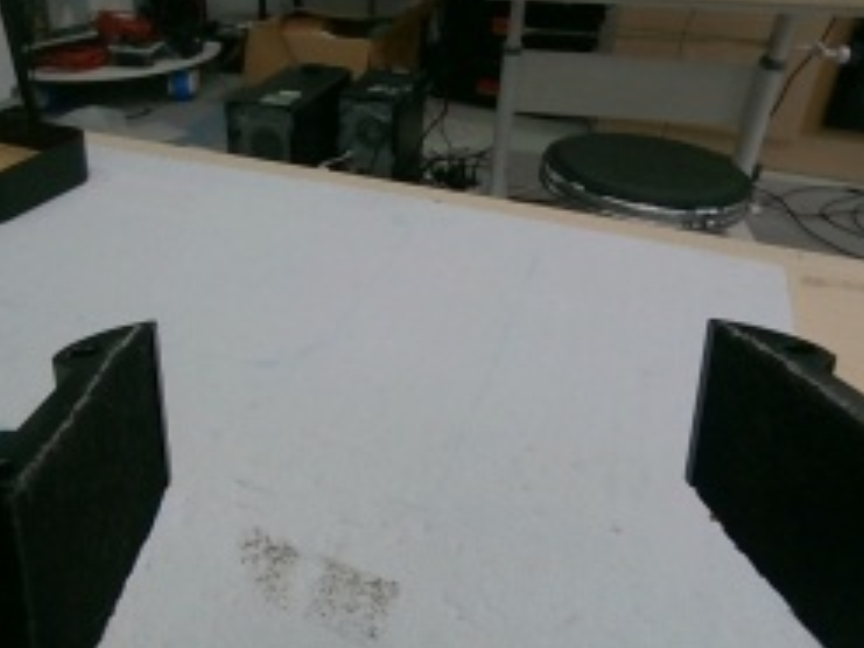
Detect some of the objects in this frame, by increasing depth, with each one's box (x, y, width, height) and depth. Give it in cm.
round black stool: [539, 133, 213, 98]; 113.3 cm
black computer tower: [224, 63, 126, 102]; 166.9 cm
black computer tower: [339, 70, 88, 112]; 181.7 cm
white desk: [31, 42, 189, 42]; 278.6 cm

